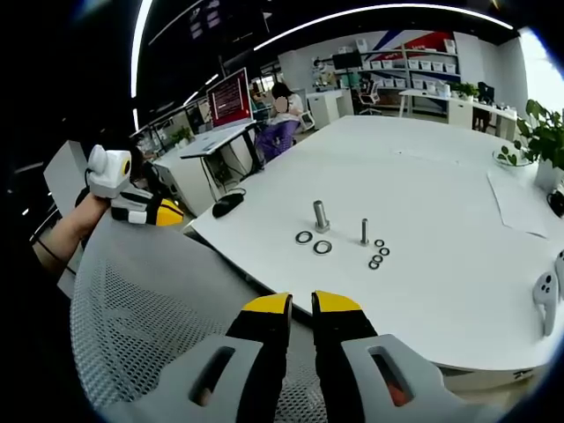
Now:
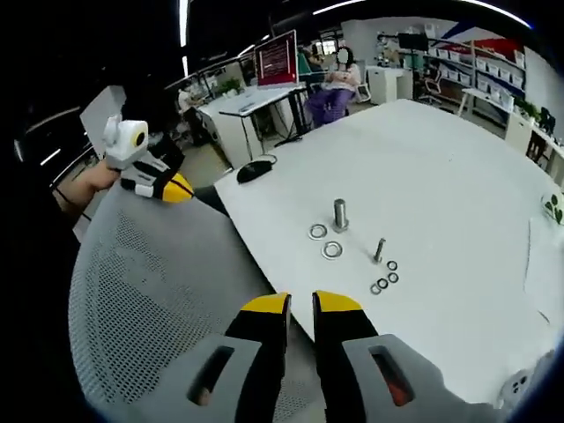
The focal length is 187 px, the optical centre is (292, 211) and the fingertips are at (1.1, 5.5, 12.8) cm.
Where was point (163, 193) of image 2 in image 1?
[157, 217]
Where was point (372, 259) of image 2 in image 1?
[360, 243]
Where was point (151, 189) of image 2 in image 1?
[144, 214]
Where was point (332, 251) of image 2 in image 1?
[322, 249]
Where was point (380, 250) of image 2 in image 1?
[364, 231]
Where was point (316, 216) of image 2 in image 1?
[298, 224]
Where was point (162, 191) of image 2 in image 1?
[156, 215]
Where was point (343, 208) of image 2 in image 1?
[321, 208]
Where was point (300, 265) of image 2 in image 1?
[296, 268]
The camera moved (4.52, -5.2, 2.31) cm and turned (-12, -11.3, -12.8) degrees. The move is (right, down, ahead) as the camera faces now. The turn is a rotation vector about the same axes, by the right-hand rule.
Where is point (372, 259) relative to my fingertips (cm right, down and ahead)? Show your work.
Same point in image 1: (360, 243)
Lens distortion: small
Without the rotation = (360, 243) rotated by (12, 11.3, 12.8) degrees = (398, 224)
Shift in y = 224 - 259 = -35 px
Pixels from centre = 224 - 211 = 13 px
Depth = (focal length × move down - pixels from centre × move ahead) / shift = (187 × (-5.2) - 13 × 2.31) / (-35) = (-972.4 - 30.03) / (-35) = -1002.43 / (-35) = 28.6 cm
Right of the camera ≈ 13.4 cm
Down from the camera ≈ 8.1 cm
From the fingertips = (right, down, depth) - fingertips = (13.4, 8.1, 28.6) - (1.1, 5.5, 12.8) = (12.3, 2.6, 15.8) cm
Between the fingers? no
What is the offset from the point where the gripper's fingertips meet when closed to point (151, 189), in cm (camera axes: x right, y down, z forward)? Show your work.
Same point in image 1: (144, 214)
Lens distortion: noticeable, but triangulation still works here
Without the rotation = (144, 214) rotated by (12, 11.3, 12.8) degrees = (199, 150)
Shift in x = 199 - 151 = 48 px
Pixels from centre = 199 - 292 = -93 px
Depth = (focal length × move right - pixels from centre × move ahead) / shift = (187 × 4.52 - (-93) × 2.31) / 48 = (845.24 - (-214.83)) / 48 = 1060.07 / 48 = 22.1 cm
Right of the camera ≈ -21.4 cm
Down from the camera ≈ -3.4 cm
From the fingertips = (right, down, depth) - fingertips = (-21.4, -3.4, 22.1) - (1.1, 5.5, 12.8) = (-22.5, -8.9, 9.3) cm
Between the fingers? no
